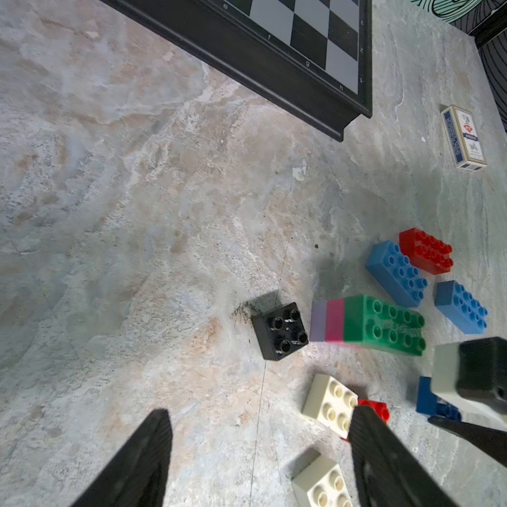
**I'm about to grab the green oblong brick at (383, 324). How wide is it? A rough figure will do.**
3 cm

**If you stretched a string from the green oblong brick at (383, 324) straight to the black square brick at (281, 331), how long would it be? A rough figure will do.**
7 cm

